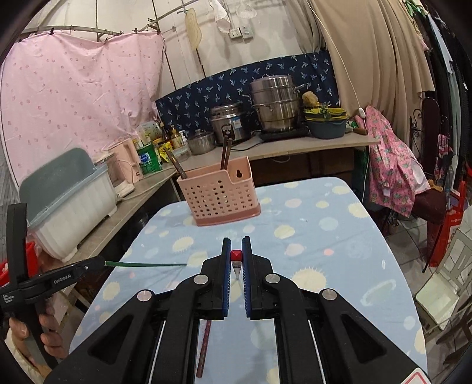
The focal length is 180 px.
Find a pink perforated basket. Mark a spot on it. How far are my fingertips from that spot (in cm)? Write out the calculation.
Where the fingertips would meet: at (238, 249), depth ≈ 12.9 cm
Pink perforated basket: at (218, 196), depth ≈ 45.5 cm
Ahead = object depth - fingertip depth = 45.5 - 12.9 = 32.6 cm
Right of the fingertips ≈ -4.7 cm
Down from the fingertips ≈ -4.2 cm
Total distance = √(ahead² + right² + down²) = √(32.6² + (-4.7)² + (-4.2)²) = 33.2 cm
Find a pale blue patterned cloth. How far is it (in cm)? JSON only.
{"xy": [318, 237], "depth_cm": 34.5}
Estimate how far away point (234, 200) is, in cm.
46.0
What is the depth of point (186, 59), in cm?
116.2
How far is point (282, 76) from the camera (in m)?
0.808
